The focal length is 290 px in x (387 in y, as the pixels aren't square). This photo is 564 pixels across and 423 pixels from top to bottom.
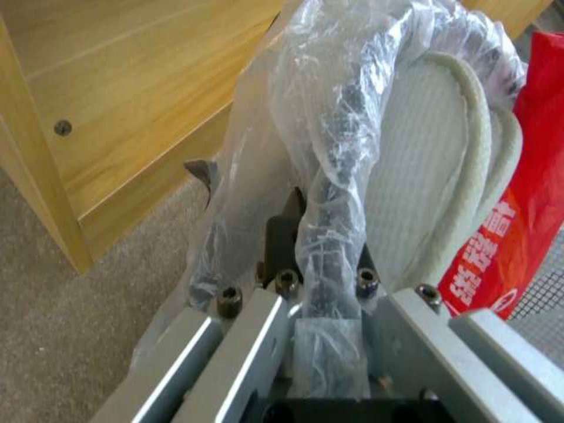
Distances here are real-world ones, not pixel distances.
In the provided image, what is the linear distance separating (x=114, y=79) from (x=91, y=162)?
0.269 feet

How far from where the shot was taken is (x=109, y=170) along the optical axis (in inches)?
10.71

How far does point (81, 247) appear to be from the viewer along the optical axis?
28.4 cm

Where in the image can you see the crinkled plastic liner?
(329, 177)

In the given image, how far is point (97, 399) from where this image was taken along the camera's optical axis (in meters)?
0.285

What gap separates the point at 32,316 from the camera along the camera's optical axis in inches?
11.39

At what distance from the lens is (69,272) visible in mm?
314

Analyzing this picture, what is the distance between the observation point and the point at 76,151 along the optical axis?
26.6 centimetres

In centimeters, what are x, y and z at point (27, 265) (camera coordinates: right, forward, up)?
(-27.1, 30.2, -4.2)

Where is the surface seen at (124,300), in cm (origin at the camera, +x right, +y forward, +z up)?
(-17.9, 32.4, -7.4)

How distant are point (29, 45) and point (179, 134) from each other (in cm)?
16.0

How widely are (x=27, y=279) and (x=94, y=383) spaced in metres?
0.110

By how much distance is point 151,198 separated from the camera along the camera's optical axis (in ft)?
1.119

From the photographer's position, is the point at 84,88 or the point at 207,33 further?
the point at 207,33

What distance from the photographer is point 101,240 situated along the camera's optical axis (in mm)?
305

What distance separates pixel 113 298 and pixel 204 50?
0.252m

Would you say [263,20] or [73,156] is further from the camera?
[263,20]
